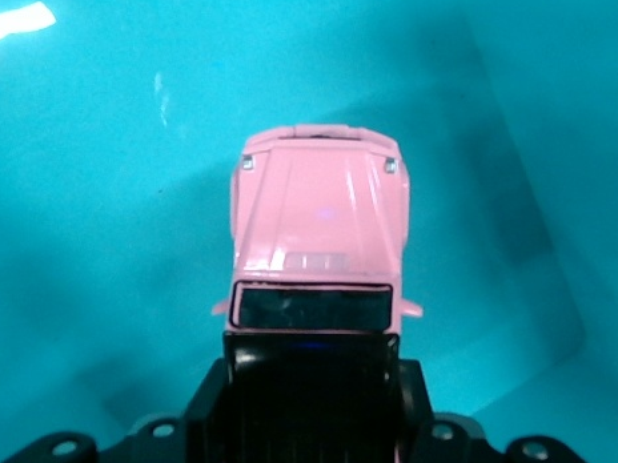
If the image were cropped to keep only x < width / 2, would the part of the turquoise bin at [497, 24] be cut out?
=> Yes.
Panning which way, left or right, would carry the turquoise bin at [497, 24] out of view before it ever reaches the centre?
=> Left.
